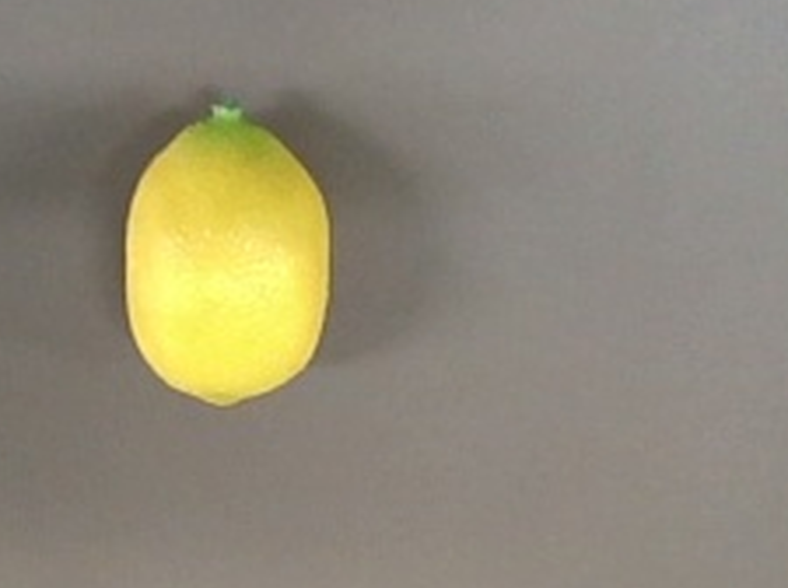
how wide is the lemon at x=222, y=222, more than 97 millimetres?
no
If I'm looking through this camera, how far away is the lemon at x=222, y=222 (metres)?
0.376 metres
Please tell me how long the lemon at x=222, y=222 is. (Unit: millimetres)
89 millimetres
